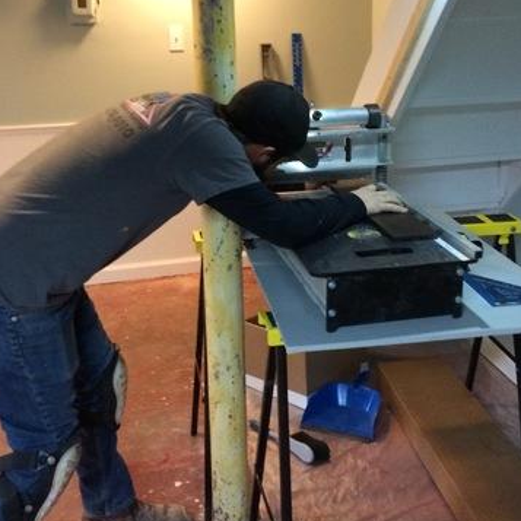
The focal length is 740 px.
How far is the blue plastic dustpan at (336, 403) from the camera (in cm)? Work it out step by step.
Edges: (303, 410), (381, 410)
True size: about 26.4 cm
Size in the image = 381 - 303 = 78 px
Depth = focal length * true size / size in the image = 740 * 26.4 / 78 = 250.5 cm
